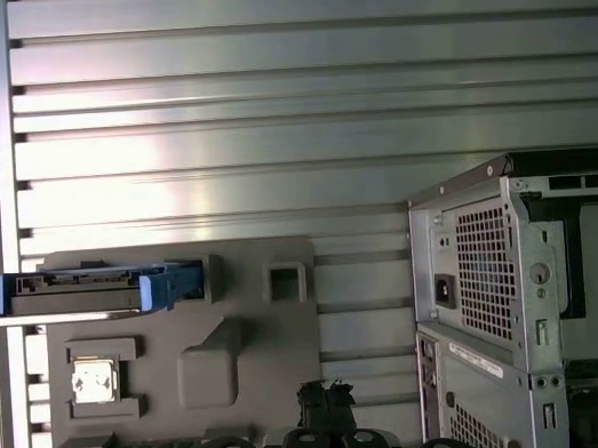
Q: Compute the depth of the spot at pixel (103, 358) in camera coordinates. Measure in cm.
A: The z-distance from the camera to the spot at pixel (103, 358) is 34.1 cm.
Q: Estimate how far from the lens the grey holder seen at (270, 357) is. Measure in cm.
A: Measured from the camera, the grey holder seen at (270, 357) is 36.0 cm away.
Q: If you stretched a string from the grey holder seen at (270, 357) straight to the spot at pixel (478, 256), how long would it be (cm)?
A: Taking depth into account, the grey holder seen at (270, 357) and the spot at pixel (478, 256) are 17.9 cm apart.
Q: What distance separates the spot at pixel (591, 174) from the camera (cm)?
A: From where the picture was taken, the spot at pixel (591, 174) is about 21.5 cm away.
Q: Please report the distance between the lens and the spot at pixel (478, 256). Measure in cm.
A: The spot at pixel (478, 256) has a depth from the camera of 27.9 cm.
